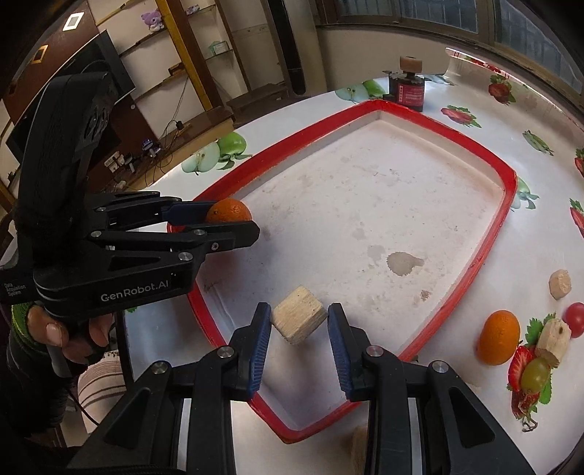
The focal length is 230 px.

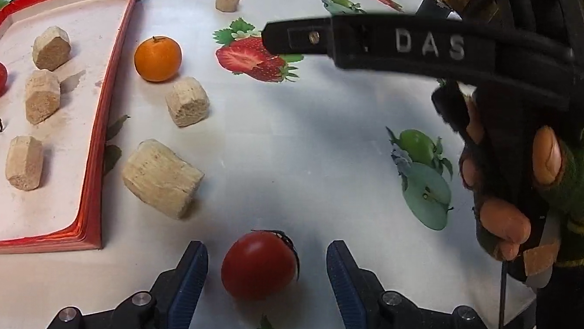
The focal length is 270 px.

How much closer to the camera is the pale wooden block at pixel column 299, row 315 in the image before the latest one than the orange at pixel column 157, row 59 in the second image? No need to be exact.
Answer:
40 mm
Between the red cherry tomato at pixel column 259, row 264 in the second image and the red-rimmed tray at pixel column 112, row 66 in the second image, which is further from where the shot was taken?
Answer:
The red-rimmed tray
